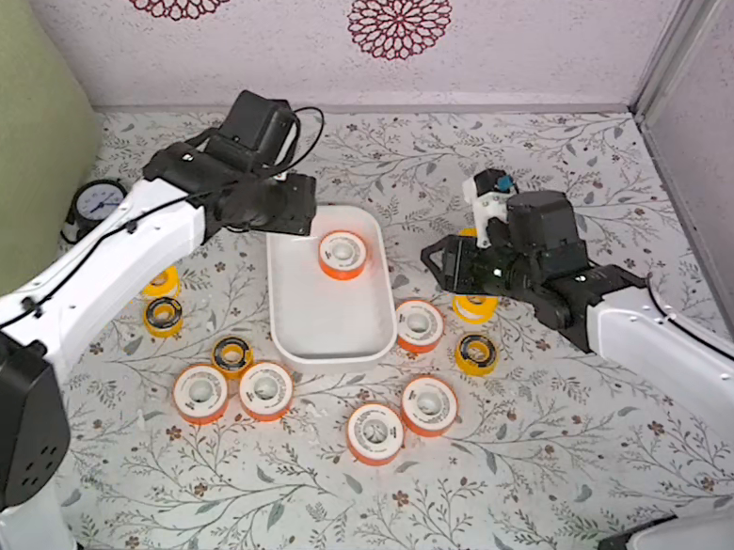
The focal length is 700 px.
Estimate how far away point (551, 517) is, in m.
0.821
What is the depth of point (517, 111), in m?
1.249
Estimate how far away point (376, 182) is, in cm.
113.7
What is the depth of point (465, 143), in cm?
119.8
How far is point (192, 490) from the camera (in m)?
0.835
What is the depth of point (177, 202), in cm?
57.0
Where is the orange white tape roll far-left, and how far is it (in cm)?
(342, 254), 103.3 cm
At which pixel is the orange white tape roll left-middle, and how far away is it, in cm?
(199, 394), 90.1 cm
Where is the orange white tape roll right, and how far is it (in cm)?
(420, 325), 96.2 cm
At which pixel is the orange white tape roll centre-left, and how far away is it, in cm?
(266, 389), 90.5 cm
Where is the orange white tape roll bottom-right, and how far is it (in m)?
(430, 404), 0.898 m
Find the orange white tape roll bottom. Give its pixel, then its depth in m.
(375, 432), 0.878 m
